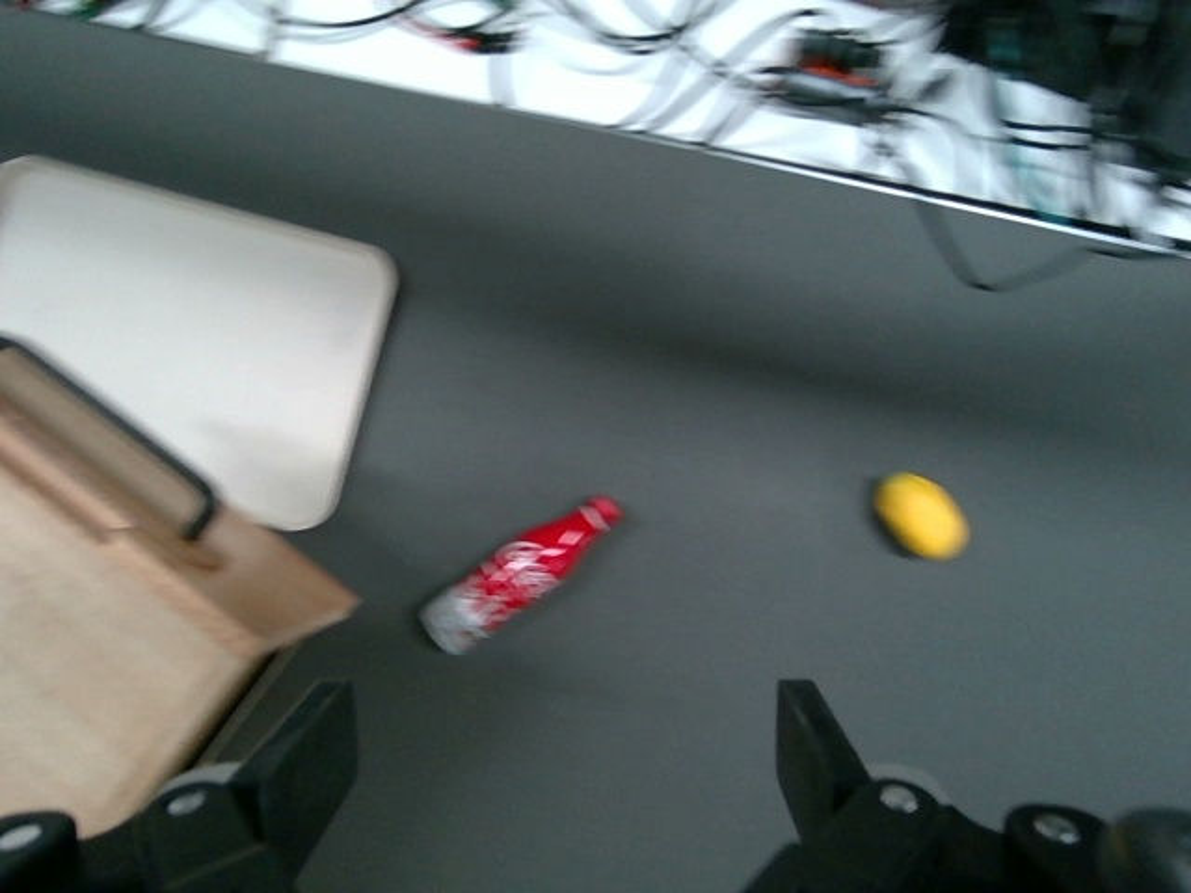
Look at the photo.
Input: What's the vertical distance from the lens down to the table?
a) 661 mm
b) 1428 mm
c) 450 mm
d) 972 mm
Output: a) 661 mm
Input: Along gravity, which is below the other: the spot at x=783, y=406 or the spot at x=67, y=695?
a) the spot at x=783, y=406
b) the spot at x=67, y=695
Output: a) the spot at x=783, y=406
